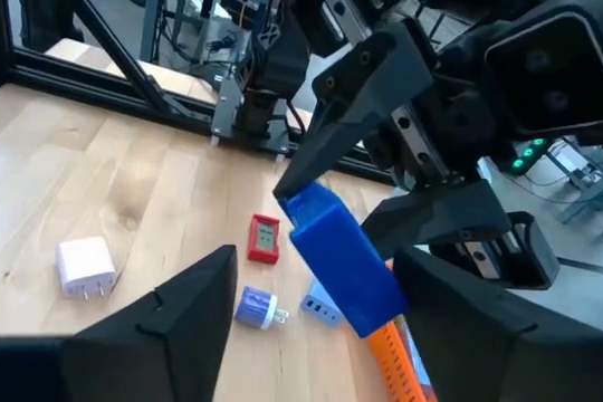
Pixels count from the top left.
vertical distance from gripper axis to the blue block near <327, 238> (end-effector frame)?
up by 0.6 inches
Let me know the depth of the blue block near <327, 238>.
about 3.5 inches
